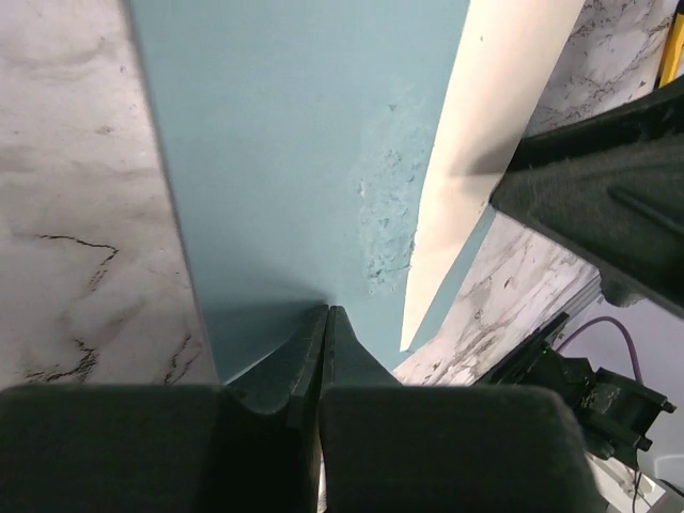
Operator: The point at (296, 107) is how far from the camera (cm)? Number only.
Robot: 9.7
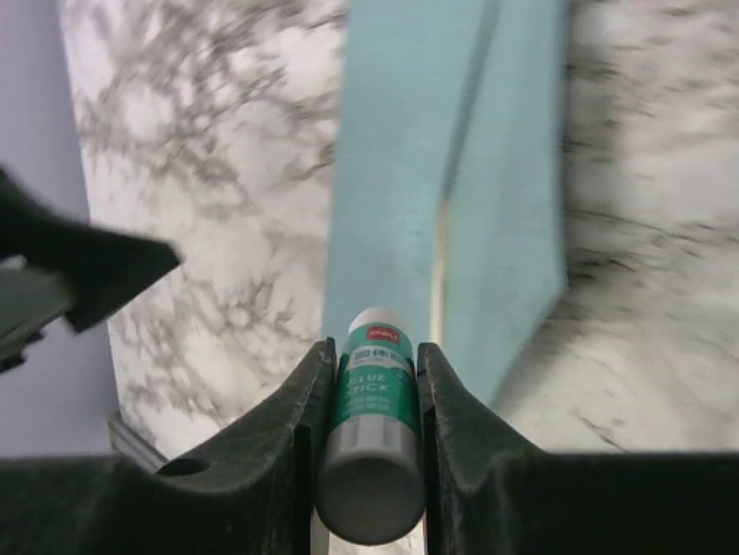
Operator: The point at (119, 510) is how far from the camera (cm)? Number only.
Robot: 3.3
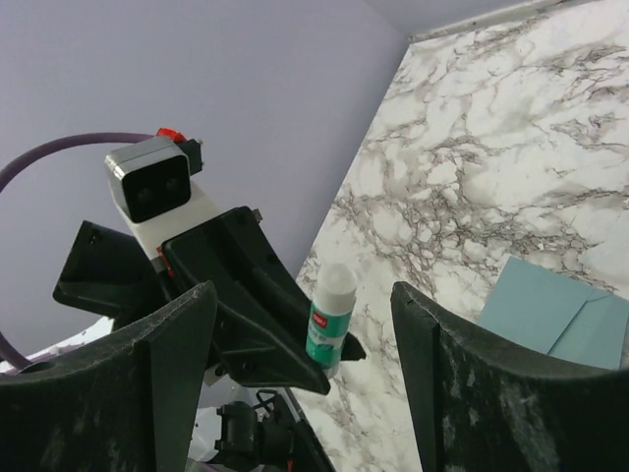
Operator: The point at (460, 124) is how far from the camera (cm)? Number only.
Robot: 58.5
